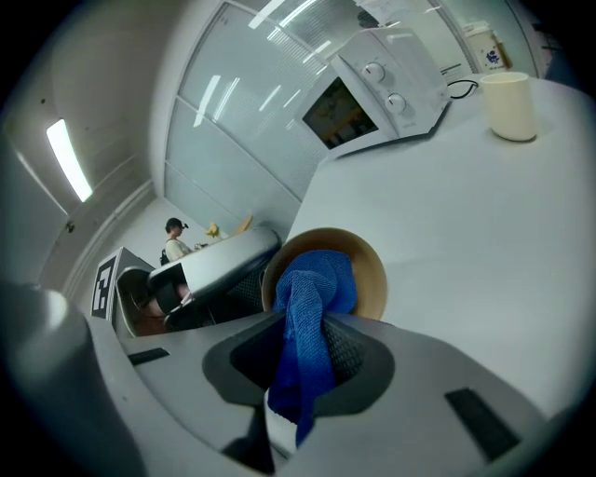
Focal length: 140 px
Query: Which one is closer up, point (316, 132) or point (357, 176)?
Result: Out of point (316, 132) and point (357, 176), closest to the camera is point (357, 176).
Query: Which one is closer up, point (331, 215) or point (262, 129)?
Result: Out of point (331, 215) and point (262, 129), closest to the camera is point (331, 215).
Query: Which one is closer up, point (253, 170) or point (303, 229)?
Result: Out of point (253, 170) and point (303, 229), closest to the camera is point (303, 229).
